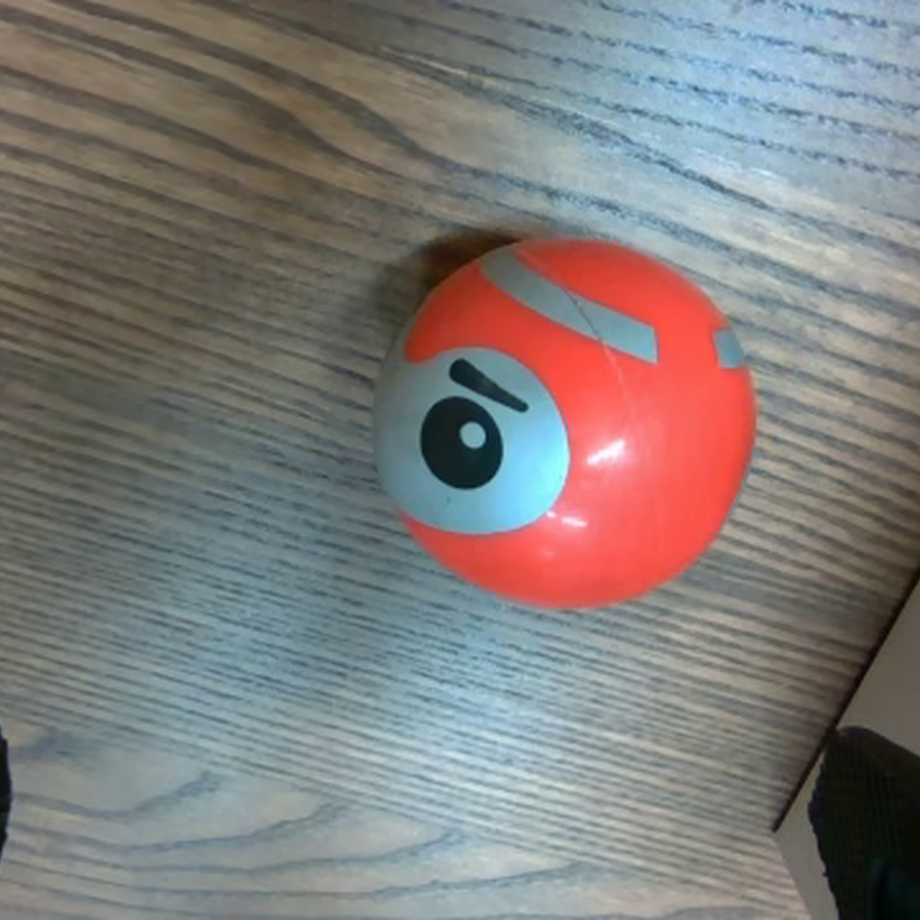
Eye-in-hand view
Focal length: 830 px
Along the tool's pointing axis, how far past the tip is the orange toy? About 0.029 m.
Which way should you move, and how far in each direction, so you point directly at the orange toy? Right by 0.020 m, up by 0.033 m.
